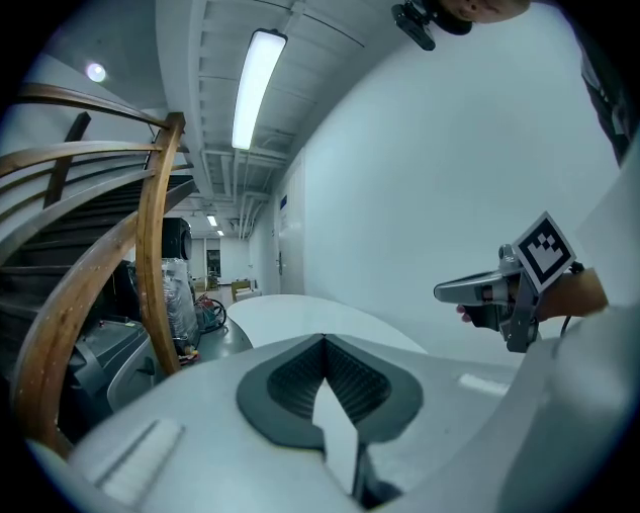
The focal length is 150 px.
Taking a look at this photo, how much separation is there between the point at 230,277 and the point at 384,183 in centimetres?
458.1

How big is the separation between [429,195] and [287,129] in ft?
5.81

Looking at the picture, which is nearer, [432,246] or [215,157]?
[432,246]

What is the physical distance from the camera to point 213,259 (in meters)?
3.88

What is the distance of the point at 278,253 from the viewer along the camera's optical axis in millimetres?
2083

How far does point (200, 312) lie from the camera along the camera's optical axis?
1.75 m

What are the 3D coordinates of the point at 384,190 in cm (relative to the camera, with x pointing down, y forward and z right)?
(-28.6, 60.7, 27.9)

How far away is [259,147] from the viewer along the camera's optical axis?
151.3cm

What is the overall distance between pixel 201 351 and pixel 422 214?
2.27m

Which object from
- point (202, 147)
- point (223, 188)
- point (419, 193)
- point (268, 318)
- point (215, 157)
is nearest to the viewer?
point (419, 193)

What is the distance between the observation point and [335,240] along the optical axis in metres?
0.94

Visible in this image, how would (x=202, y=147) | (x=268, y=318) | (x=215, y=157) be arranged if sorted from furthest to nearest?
(x=215, y=157)
(x=202, y=147)
(x=268, y=318)

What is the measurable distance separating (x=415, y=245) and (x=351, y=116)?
0.85 meters

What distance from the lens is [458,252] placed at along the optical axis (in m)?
0.37

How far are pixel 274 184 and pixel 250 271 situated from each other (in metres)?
2.91

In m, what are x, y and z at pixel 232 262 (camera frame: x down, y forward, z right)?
(0.166, 4.000, -2.485)

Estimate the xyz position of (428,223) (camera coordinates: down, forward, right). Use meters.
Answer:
(-0.115, 0.455, 0.369)

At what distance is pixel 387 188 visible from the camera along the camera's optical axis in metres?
0.59

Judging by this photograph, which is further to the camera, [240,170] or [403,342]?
[240,170]

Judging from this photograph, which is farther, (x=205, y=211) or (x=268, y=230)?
(x=205, y=211)

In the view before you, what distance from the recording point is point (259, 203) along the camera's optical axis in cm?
289.3

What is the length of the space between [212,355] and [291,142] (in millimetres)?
2663

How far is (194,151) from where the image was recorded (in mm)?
1266
